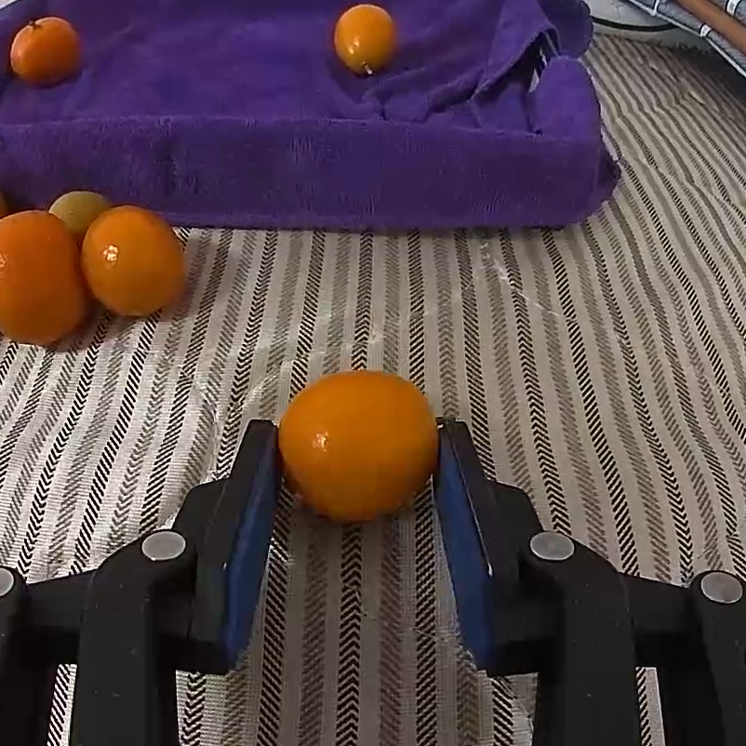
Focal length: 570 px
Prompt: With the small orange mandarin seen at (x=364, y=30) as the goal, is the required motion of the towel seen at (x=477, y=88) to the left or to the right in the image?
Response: Left.

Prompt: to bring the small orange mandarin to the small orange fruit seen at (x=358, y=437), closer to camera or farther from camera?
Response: Closer.

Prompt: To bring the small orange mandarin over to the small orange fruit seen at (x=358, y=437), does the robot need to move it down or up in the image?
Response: Down.

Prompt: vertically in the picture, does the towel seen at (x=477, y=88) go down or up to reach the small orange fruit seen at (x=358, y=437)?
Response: Down.

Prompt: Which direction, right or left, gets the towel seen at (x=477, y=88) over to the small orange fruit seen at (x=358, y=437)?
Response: Left.

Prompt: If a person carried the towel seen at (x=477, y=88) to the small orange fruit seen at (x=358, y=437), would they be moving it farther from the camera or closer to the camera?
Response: Closer.

